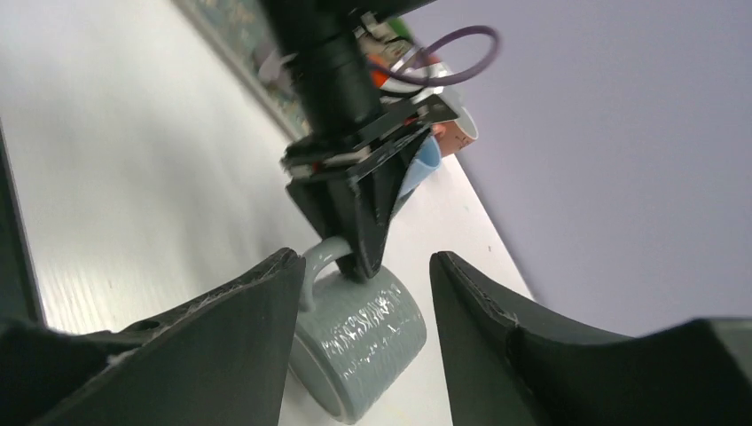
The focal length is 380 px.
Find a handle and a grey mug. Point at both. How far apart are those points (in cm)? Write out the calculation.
Handle: pixel (332, 248), depth ≈ 25.5 cm
Grey mug: pixel (358, 341), depth ≈ 25.4 cm
Offset across the image ≈ 6.4 cm
Depth offset = 25.5 − 25.4 = 0.1 cm
Distance = √(offset across the image² + depth offset²) = √(6.4² + 0.1²) = 6.4 cm
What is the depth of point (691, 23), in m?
0.560
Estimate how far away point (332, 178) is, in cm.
23.9
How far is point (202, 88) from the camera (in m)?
0.403
